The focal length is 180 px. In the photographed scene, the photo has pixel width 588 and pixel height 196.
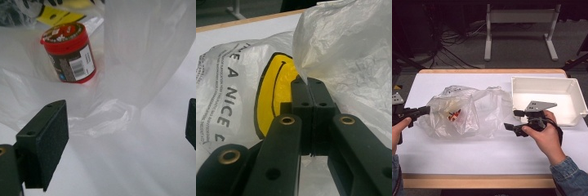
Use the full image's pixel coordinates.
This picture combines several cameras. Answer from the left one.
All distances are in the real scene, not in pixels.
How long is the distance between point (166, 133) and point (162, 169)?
0.043 meters

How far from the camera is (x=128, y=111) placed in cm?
23.5

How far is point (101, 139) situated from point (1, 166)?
6.41 inches

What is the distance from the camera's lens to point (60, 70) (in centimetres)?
27.7

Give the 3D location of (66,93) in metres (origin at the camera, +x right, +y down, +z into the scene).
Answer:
(-0.048, -0.007, 0.279)

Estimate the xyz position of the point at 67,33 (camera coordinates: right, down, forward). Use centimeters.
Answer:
(-4.2, -9.1, 25.1)

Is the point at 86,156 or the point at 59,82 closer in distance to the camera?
the point at 86,156

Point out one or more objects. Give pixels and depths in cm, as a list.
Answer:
- small red jar [70, 52]: 25.4 cm

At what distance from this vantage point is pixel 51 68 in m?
0.312

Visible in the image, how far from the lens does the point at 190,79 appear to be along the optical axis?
25.5cm

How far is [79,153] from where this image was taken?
0.207 m

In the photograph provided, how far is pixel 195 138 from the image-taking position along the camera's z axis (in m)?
0.089

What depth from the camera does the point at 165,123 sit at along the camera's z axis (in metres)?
0.212

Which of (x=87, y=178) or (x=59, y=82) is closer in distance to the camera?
(x=87, y=178)

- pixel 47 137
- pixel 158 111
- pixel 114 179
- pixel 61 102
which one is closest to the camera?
pixel 47 137

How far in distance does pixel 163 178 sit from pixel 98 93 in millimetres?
144

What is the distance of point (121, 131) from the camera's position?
0.710 feet

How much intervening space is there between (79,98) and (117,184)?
134 millimetres
